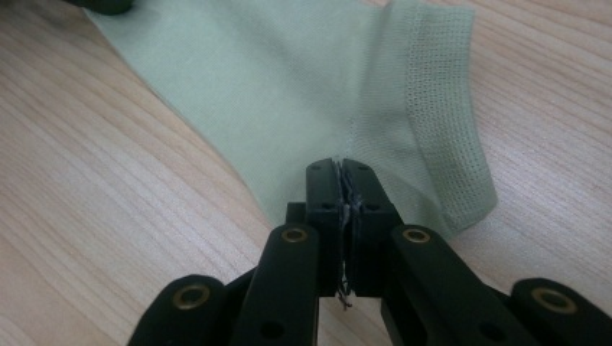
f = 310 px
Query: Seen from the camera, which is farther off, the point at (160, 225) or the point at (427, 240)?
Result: The point at (160, 225).
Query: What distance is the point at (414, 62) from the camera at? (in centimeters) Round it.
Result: 11 centimetres.
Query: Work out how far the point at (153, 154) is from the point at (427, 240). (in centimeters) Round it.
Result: 11 centimetres.
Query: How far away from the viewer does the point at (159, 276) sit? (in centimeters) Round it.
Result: 12 centimetres.
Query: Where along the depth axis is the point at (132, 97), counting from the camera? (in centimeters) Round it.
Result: 14 centimetres.
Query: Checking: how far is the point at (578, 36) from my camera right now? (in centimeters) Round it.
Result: 12 centimetres.
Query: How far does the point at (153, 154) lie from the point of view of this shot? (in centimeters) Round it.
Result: 13 centimetres.
